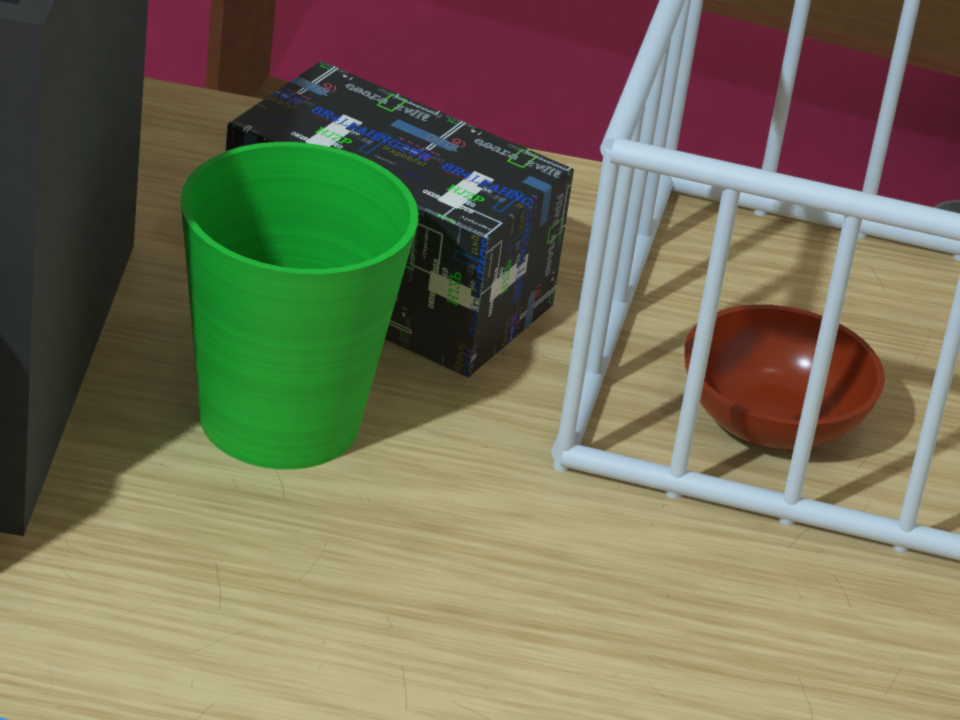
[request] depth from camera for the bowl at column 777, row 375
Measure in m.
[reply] 1.30
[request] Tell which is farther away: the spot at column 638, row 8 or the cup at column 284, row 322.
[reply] spot at column 638, row 8
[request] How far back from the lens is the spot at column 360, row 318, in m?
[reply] 1.18
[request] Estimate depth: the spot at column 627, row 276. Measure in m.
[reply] 1.31
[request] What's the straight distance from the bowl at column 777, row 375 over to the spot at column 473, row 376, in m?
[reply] 0.13
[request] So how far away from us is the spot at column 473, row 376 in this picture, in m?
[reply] 1.28
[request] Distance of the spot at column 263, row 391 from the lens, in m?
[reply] 1.19
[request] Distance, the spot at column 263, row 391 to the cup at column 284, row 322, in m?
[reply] 0.04
